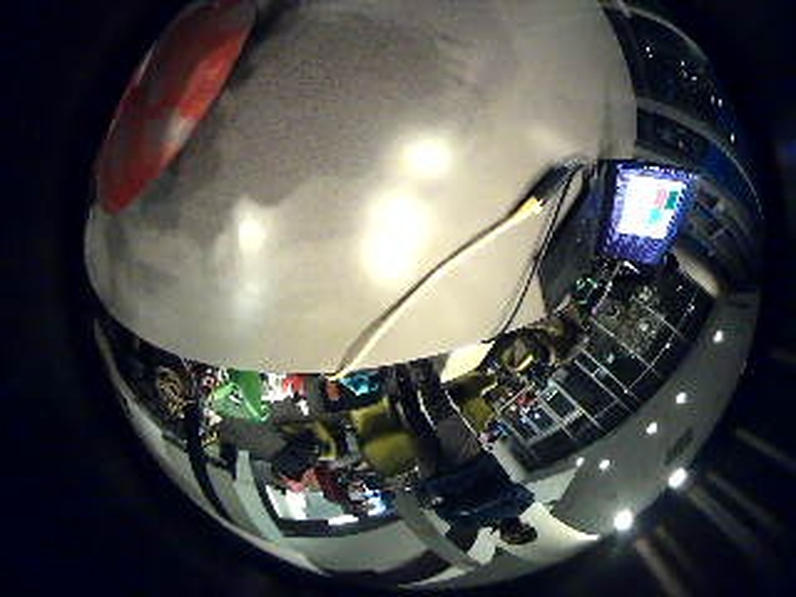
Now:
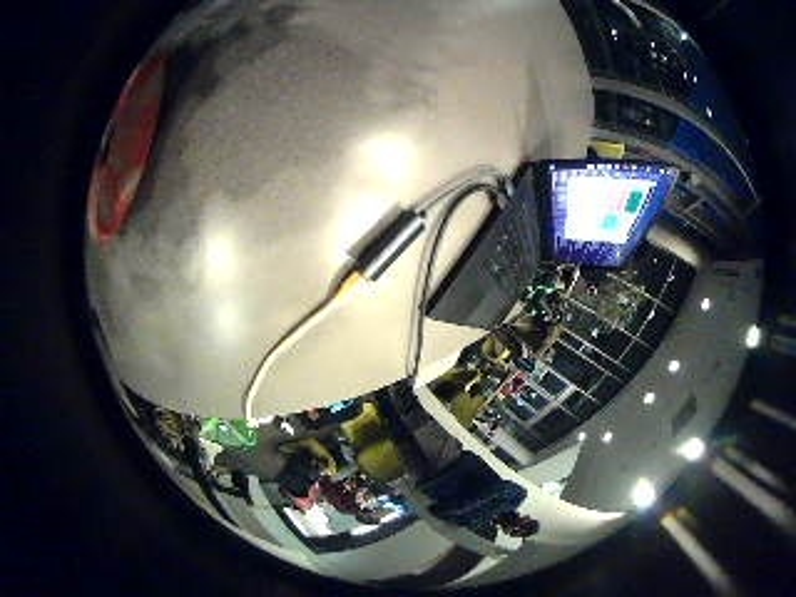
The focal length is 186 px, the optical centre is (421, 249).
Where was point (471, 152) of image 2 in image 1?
[581, 142]
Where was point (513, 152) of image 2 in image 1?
[593, 149]
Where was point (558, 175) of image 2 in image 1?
[623, 172]
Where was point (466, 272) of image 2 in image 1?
[568, 233]
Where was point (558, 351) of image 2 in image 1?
[572, 372]
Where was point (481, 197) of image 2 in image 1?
[579, 177]
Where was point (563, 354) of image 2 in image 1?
[576, 375]
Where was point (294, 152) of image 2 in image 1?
[524, 100]
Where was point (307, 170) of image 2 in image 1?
[526, 114]
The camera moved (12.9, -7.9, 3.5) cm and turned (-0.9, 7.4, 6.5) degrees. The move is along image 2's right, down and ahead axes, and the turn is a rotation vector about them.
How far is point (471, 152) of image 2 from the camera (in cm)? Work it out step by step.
In image 1: (581, 142)
Lens distortion: too large to triangulate
Depth by eye ~ 16.9 cm
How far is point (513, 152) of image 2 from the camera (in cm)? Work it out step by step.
In image 1: (593, 149)
Lens distortion: too large to triangulate
Depth by eye ~ 21.1 cm
